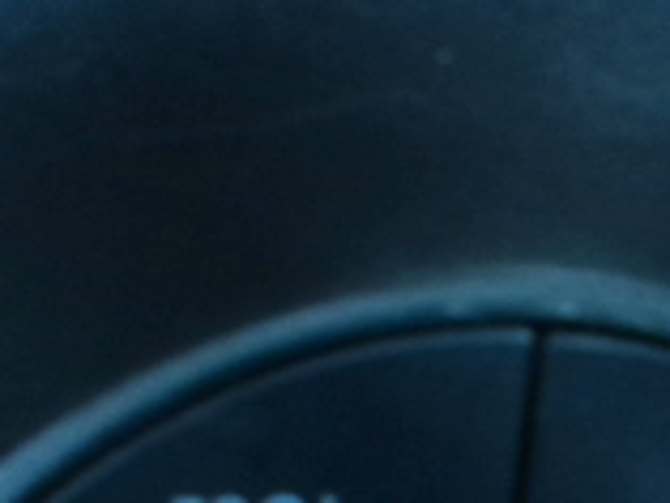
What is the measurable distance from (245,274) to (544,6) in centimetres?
1.9

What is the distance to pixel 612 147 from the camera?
2.47 inches

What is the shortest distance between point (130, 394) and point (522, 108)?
23 millimetres

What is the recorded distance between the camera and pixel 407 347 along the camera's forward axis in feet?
0.205

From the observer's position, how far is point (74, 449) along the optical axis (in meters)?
0.061

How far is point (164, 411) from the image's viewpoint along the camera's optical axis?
62mm

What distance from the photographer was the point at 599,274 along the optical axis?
0.064m

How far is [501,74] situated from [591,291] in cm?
1.2

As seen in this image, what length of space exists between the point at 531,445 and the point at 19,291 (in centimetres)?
2.6

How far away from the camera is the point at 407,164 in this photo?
0.061 m

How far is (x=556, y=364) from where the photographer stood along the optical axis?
6.4 cm

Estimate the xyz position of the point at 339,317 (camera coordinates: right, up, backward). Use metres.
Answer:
(0.000, -0.003, -0.062)

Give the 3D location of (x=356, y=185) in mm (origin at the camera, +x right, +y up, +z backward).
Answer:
(1, 3, -61)

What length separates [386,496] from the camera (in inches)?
2.52

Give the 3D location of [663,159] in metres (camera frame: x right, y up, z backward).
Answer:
(0.016, 0.005, -0.063)

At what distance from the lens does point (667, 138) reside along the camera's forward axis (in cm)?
6.3
